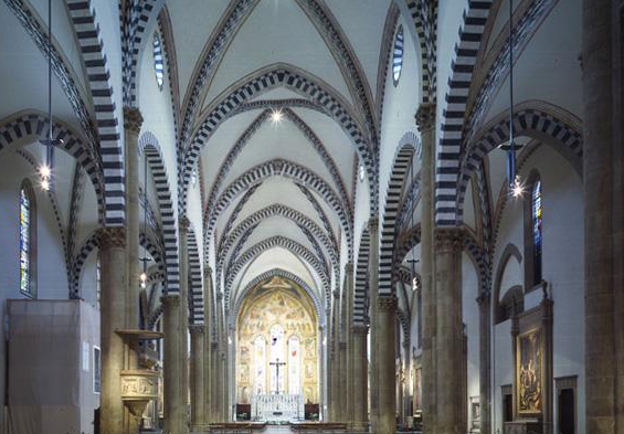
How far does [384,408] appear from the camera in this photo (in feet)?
93.0

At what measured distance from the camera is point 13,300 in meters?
25.0

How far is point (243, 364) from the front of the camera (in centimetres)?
7166

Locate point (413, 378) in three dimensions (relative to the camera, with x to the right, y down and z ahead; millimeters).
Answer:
(5273, 8388, 45368)

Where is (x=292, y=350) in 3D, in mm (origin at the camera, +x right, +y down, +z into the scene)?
(-1649, 11054, 71697)

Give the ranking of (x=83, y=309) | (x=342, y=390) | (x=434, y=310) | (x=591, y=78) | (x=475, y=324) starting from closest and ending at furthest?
(x=591, y=78) → (x=434, y=310) → (x=83, y=309) → (x=475, y=324) → (x=342, y=390)

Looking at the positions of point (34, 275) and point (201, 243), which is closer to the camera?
point (34, 275)

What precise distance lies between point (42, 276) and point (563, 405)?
17312 millimetres

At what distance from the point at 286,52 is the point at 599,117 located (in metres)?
19.3

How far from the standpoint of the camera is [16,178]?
1016 inches

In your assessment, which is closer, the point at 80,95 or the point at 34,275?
the point at 80,95

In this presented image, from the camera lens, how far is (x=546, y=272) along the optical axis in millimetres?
25932

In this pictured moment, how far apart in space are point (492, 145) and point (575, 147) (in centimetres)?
269

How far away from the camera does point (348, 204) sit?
36.1 meters

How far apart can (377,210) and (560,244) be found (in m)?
6.62

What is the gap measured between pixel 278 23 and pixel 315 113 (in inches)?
243

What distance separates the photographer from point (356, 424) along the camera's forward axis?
122 ft

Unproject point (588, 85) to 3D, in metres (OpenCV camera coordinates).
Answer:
(3.43, -1.63, 11.03)

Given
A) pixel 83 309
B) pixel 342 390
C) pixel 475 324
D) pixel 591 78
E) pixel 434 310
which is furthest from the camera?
pixel 342 390

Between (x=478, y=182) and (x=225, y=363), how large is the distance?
30650mm

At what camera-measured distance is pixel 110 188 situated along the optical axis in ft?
66.5

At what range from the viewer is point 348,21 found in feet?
88.2
